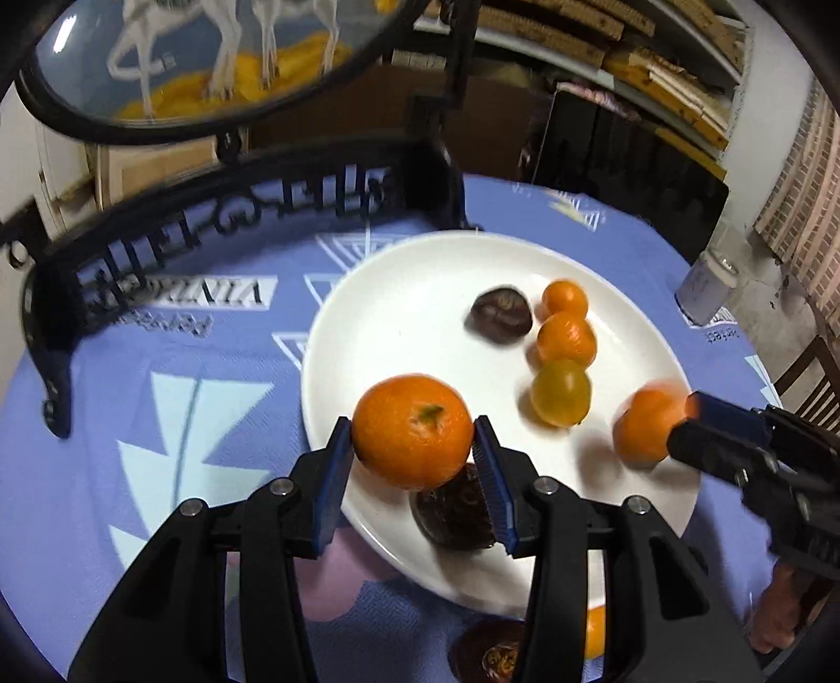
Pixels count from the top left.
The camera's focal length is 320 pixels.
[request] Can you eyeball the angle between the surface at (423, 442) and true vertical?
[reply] 62°
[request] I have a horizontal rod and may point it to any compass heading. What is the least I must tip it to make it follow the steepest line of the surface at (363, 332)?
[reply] 41°
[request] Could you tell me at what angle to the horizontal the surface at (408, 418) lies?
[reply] 15°
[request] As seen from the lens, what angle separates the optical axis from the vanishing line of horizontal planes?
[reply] 50°
